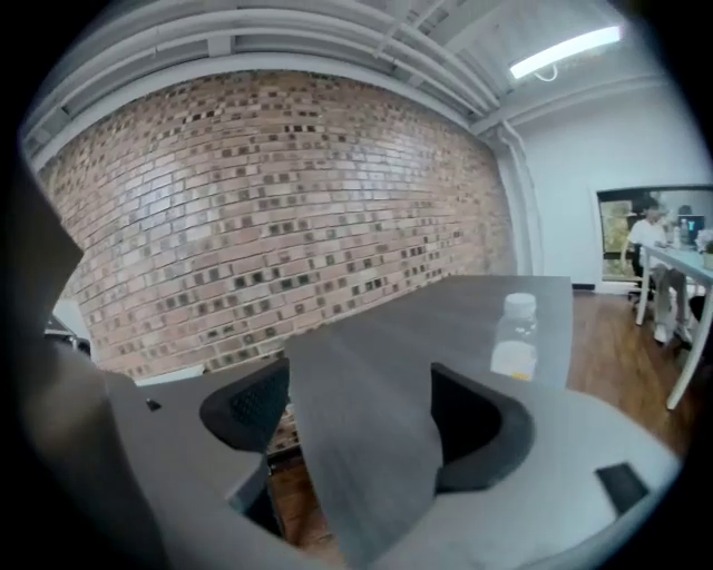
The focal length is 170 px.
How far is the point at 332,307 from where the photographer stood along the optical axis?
0.790m

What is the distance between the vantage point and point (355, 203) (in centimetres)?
82.3

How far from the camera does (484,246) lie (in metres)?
1.465

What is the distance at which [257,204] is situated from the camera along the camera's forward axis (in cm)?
62.1

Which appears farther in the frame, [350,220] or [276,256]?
[350,220]

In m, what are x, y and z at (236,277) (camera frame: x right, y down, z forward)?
(-0.498, -0.016, 0.600)

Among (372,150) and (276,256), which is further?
(372,150)

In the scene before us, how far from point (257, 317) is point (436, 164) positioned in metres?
1.594

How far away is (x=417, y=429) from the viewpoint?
20.8 cm

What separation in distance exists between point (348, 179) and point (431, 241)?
0.678m

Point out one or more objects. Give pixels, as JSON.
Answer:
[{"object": "clear bottle", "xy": [517, 335]}]

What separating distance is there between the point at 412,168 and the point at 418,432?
1322mm

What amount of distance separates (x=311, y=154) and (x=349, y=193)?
281mm

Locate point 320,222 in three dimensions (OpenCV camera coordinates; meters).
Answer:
(-0.176, -0.278, 0.748)

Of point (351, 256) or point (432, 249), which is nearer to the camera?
point (351, 256)

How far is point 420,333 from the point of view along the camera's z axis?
19.89 inches

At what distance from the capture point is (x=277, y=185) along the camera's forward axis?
2.138 feet

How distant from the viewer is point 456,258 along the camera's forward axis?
1.222 meters
